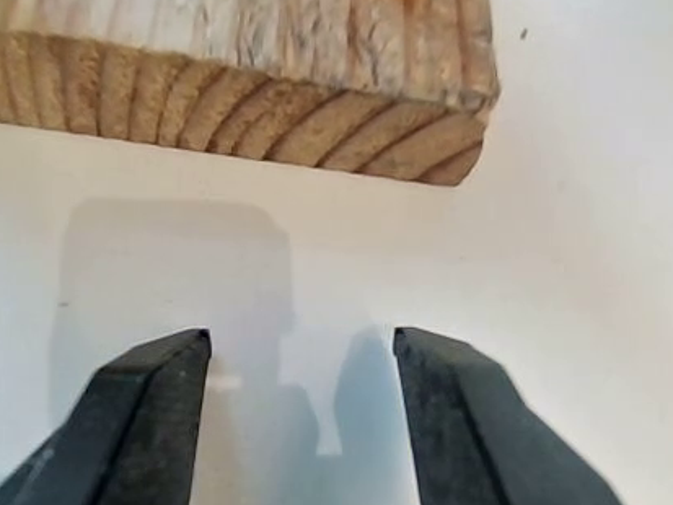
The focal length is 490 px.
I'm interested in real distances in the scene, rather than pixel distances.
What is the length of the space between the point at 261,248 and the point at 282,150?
0.083 feet

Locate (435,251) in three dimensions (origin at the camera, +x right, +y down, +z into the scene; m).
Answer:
(0.025, 0.000, 0.126)

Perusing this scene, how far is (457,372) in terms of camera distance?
7.3cm

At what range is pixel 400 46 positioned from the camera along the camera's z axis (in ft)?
0.379

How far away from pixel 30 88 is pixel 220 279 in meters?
0.057

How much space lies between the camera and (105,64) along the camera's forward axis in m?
0.105

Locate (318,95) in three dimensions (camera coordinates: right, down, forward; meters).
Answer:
(-0.004, -0.033, 0.111)

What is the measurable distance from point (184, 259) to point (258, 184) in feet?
0.087

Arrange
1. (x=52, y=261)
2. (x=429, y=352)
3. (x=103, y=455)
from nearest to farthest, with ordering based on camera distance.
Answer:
(x=103, y=455)
(x=429, y=352)
(x=52, y=261)

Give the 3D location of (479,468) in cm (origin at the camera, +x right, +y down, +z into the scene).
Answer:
(1.8, 2.7, 6.0)

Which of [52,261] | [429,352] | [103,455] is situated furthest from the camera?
[52,261]

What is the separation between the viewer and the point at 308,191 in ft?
0.417

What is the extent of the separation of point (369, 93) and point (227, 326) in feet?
0.193

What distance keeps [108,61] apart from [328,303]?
0.068 m

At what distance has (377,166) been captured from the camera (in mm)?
129

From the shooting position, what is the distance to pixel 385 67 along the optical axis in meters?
0.112

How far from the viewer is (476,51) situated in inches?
4.70

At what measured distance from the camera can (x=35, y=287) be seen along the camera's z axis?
10.5 centimetres

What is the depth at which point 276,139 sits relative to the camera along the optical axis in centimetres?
12.2

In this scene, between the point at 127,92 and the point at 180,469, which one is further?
the point at 127,92

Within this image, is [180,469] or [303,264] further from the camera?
[303,264]

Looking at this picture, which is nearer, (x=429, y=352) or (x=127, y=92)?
(x=429, y=352)

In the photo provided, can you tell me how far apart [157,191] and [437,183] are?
0.071 meters
